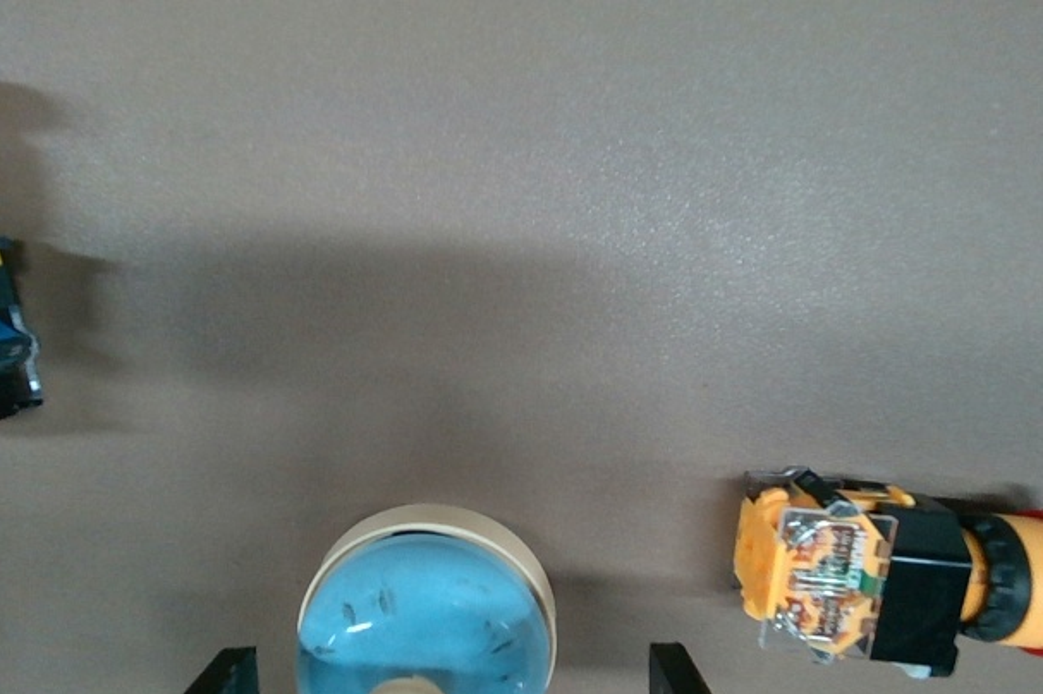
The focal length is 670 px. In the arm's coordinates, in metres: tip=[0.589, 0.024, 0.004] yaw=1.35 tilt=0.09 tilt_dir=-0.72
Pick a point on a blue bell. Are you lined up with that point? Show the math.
Blue bell: at (426, 643)
Where the gripper would land: (453, 657)
Gap right in the picture ≈ -0.003 m
Gap up in the picture ≈ 0.017 m
Picture right, in the arm's axes = (cos(yaw), sin(yaw)) = (cos(1.35), sin(1.35)) = (0.219, 0.976)
Picture up, in the arm's axes = (-sin(yaw), cos(yaw)) = (-0.976, 0.219)
Move = gap right × picture right + gap up × picture up = -0.003 × (0.219, 0.976) + 0.017 × (-0.976, 0.219) = (-0.017, 0.001) m
New position = tip + move = (0.589, 0.024) + (-0.017, 0.001) = (0.572, 0.025) m
Distance to move = √((-0.017)² + 0.001²) = 0.017 m
Lined up (within 0.02 m)? 0.017 < 0.02, so yes
